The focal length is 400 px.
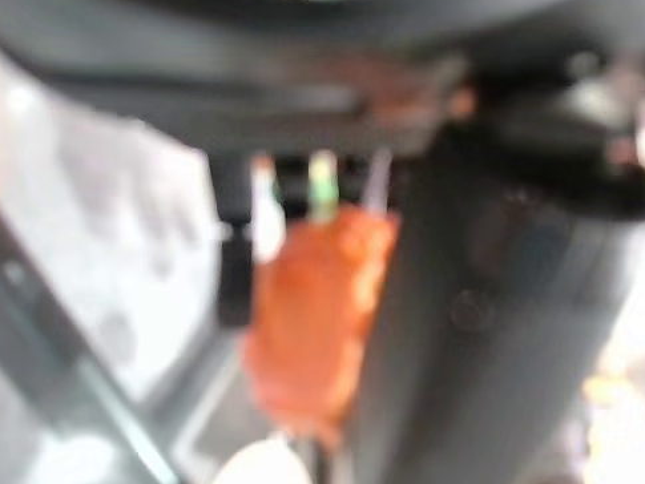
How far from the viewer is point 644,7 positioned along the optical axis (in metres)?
0.041

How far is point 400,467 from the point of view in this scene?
0.073 m

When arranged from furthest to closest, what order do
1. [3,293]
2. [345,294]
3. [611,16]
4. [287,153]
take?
[3,293], [345,294], [287,153], [611,16]

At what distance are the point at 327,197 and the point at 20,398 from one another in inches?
10.64

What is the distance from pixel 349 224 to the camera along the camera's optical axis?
15.8cm

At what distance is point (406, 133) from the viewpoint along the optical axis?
0.073m

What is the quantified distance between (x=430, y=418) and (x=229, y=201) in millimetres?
95

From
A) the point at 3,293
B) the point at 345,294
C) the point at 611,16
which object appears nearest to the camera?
the point at 611,16

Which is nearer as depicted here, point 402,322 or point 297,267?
point 402,322

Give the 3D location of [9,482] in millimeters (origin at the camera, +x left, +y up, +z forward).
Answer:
(204, -157, 253)

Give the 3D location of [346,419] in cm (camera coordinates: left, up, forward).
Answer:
(-0.5, -4.0, 8.8)

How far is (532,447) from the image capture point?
61mm

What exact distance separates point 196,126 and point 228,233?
86mm

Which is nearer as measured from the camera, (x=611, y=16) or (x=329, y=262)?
(x=611, y=16)

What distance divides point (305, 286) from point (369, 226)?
0.034 metres

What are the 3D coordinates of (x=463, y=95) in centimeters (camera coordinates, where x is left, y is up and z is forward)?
(-1.9, 1.9, 5.5)

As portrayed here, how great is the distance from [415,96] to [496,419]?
0.160 ft

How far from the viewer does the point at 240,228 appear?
0.144m

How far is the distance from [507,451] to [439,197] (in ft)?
0.140

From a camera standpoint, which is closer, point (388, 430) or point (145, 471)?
point (388, 430)

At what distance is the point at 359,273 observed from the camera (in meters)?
0.147

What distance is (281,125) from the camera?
66 millimetres

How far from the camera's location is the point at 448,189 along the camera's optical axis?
0.056 m
